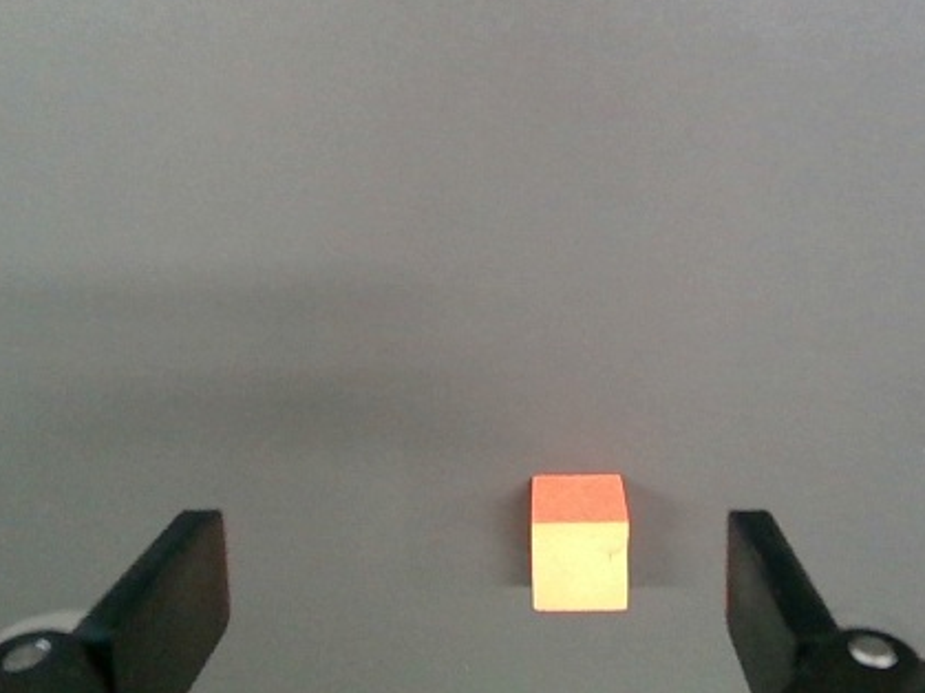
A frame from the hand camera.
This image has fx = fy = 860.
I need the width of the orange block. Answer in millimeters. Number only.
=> 59
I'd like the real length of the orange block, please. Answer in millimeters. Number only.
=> 84
